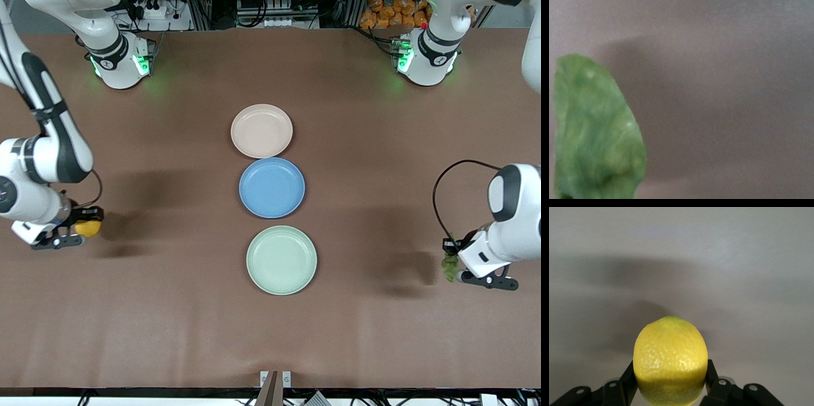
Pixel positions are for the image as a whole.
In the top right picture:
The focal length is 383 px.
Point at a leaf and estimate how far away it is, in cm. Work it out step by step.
Position in the image: (598, 163)
Opposite edges: (554, 152), (645, 151)
Size in the image = √((645 − 554)² + (152 − 151)²) = 91 px
Physical size ≈ 4.0 cm
Distance = focal length × physical size / size in the image = 383 × 4.0 / 91 = 16.8 cm
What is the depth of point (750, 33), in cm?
23.7
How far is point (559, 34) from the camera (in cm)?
23.2
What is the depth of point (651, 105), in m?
0.243
